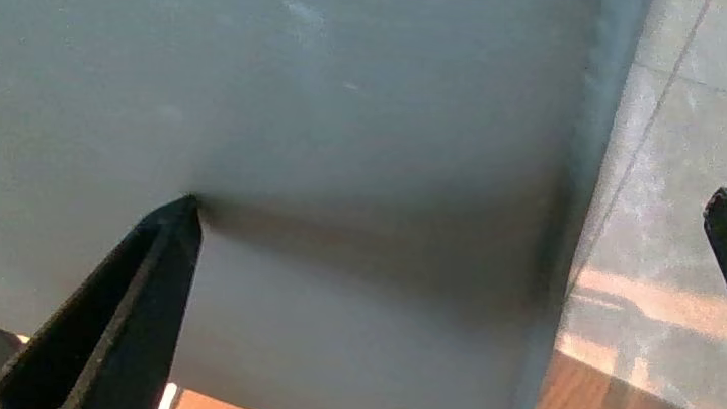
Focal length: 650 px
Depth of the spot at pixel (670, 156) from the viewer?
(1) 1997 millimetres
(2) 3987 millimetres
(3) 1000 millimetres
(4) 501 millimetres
3
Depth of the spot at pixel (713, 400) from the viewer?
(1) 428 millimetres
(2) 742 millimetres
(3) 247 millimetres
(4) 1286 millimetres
2
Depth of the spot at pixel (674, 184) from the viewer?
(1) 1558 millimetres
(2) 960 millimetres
2
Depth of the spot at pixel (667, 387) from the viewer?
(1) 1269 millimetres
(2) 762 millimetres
2
